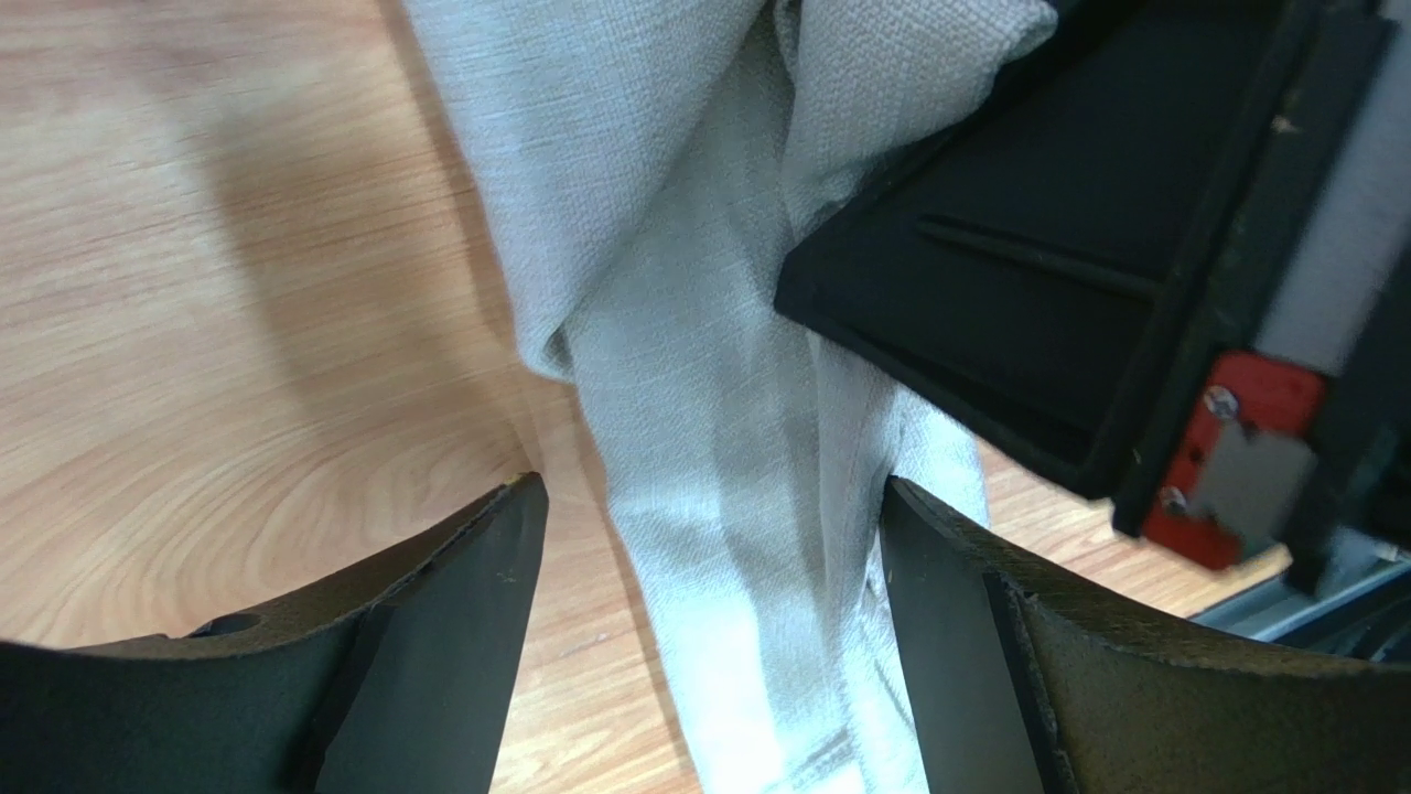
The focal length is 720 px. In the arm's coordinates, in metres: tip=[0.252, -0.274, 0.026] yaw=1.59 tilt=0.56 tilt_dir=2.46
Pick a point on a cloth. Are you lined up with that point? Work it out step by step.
Cloth: at (678, 125)
Spot straight below the gripper: (691, 465)
Offset right in the image: about -0.006 m
Offset up in the image: about 0.072 m
Image right, in the arm's axes = (cos(yaw), sin(yaw)) = (cos(1.59), sin(1.59)) = (-0.019, 1.000)
Image up, in the arm's axes = (-sin(yaw), cos(yaw)) = (-1.000, -0.019)
Move = offset right * image right + offset up * image up = -0.006 * (-0.019, 1.000) + 0.072 * (-1.000, -0.019) = (-0.072, -0.007) m
Goal = tip + move = (0.252, -0.274) + (-0.072, -0.007) = (0.180, -0.281) m
Length of the move = sqrt((-0.072)^2 + (-0.007)^2) = 0.072 m
Lined up (within 0.02 m)? 0.072 >= 0.02, so no
